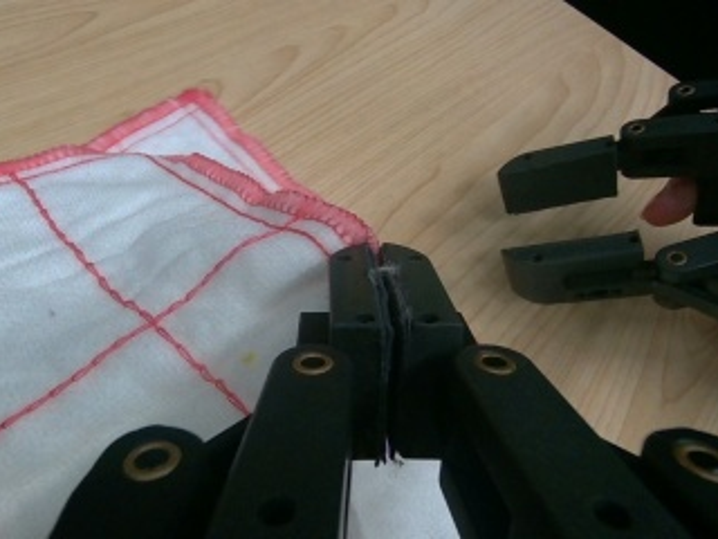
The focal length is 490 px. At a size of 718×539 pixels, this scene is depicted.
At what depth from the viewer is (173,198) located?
17.0 cm

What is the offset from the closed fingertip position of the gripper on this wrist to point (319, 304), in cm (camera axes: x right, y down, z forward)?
(-1.5, 0.3, 3.5)

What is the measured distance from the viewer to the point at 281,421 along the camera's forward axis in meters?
0.060

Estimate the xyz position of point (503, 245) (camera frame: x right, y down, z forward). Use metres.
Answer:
(0.061, -0.010, 0.211)

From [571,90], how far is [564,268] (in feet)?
0.604

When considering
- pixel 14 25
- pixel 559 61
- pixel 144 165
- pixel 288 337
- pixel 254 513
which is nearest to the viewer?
pixel 254 513

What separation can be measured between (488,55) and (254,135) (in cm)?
16.3

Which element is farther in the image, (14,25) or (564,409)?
(14,25)

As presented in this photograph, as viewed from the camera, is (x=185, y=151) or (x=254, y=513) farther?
(x=185, y=151)

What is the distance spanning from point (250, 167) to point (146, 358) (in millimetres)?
89

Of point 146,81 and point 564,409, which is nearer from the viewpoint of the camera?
point 564,409

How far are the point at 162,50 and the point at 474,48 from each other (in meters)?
0.175

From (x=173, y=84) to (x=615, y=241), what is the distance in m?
0.180

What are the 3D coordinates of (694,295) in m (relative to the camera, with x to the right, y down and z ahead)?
(0.094, 0.007, 0.141)

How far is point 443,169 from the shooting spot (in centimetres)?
22.4

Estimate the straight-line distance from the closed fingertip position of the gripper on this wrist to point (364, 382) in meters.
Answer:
0.035

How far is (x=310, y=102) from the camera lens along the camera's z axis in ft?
0.730

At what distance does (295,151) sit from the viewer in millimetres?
204

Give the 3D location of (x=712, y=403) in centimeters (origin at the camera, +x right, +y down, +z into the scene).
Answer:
(13.9, 5.3, 19.9)

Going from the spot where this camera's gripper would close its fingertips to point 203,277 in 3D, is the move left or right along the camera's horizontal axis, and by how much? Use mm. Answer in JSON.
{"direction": "left", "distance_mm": 53}

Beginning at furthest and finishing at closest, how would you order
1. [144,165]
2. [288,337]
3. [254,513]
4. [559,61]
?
[559,61]
[144,165]
[288,337]
[254,513]

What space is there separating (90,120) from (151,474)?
171mm

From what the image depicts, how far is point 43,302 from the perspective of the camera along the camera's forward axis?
0.132m

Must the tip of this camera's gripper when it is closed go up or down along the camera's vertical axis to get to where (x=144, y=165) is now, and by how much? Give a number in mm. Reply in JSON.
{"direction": "up", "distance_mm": 46}

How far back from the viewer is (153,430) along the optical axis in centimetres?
6.0

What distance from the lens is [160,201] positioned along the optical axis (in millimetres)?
167

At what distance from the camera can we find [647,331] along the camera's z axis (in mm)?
209
